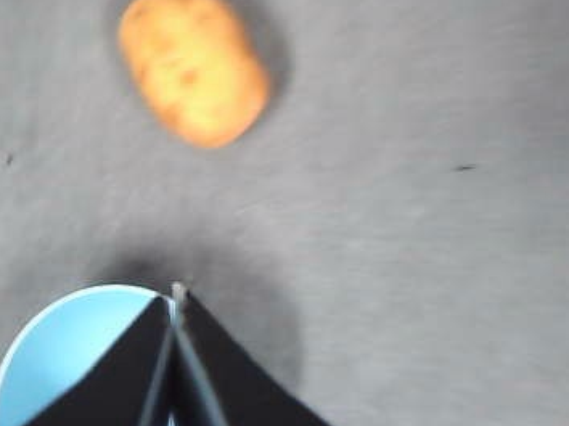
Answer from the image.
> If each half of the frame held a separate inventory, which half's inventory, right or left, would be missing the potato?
right
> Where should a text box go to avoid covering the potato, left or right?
right
